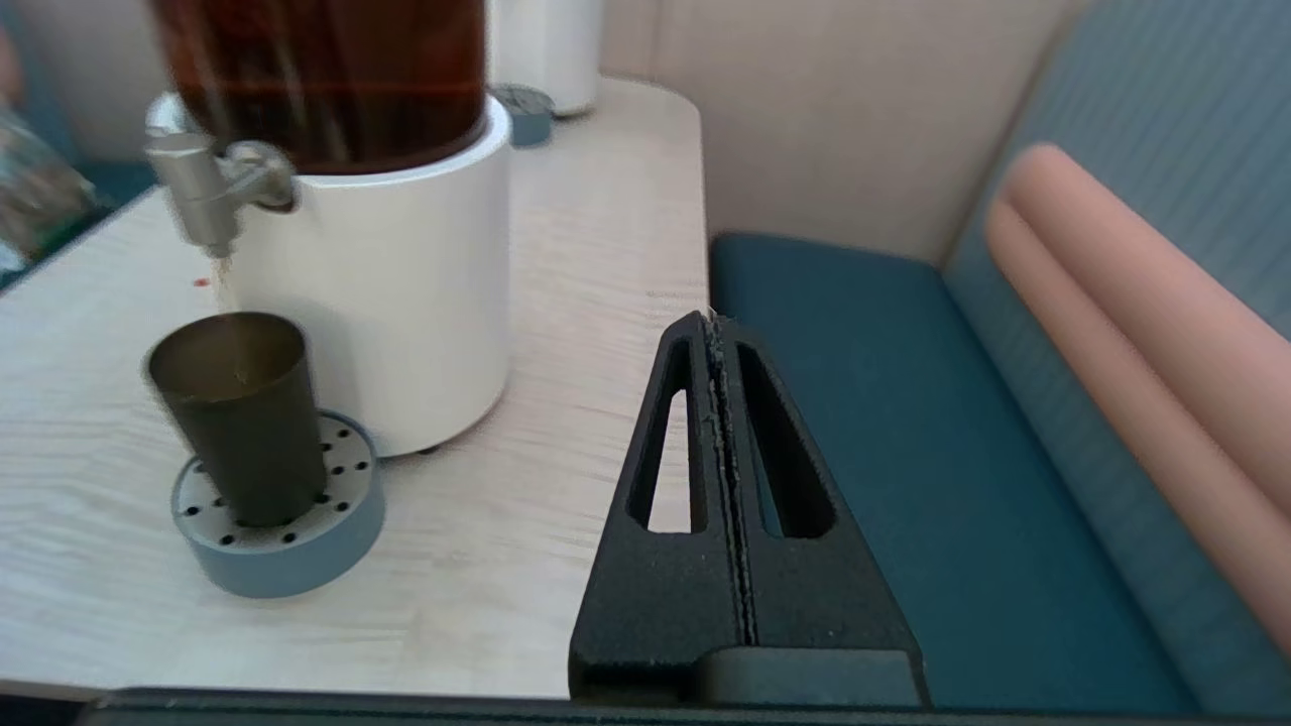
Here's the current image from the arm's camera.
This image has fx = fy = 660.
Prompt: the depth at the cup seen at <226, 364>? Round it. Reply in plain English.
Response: 15 in, roughly.

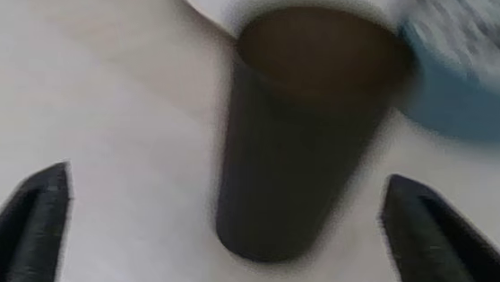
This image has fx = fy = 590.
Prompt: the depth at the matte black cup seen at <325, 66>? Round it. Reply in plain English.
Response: 11 in, roughly.

